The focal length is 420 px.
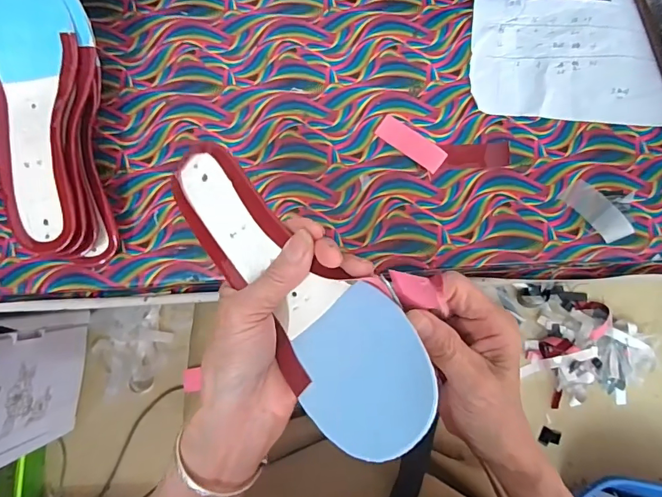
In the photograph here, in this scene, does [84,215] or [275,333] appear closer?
[275,333]

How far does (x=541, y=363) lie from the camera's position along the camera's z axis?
101.0 centimetres

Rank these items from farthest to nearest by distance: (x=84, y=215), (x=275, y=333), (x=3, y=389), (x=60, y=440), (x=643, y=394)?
1. (x=60, y=440)
2. (x=643, y=394)
3. (x=3, y=389)
4. (x=84, y=215)
5. (x=275, y=333)

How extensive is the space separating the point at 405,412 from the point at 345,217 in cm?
21.6

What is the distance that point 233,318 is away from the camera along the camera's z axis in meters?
0.25

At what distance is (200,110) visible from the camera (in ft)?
1.38

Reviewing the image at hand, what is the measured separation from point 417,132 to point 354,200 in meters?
0.09

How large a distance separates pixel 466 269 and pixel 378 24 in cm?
25.9

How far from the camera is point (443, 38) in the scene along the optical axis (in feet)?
1.34

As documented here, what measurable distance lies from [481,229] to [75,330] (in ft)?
3.30

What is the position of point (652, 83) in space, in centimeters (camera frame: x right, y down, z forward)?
(32.4, -16.6, 39.2)

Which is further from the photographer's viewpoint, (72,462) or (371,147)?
(72,462)

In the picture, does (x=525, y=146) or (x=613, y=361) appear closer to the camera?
(x=525, y=146)

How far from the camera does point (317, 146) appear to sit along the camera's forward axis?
40.8 centimetres

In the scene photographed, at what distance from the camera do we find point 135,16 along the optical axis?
1.413 feet

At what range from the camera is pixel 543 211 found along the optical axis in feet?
1.27

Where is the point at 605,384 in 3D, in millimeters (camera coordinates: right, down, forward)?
(680, 333, 1016)

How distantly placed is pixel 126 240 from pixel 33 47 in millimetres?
177

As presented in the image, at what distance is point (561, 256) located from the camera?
0.38 m

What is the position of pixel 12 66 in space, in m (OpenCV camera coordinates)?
(-0.266, -0.155, 0.373)

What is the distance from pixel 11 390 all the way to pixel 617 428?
132.9cm

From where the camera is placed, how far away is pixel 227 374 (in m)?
0.25

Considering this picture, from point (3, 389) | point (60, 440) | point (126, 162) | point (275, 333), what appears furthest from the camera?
point (60, 440)
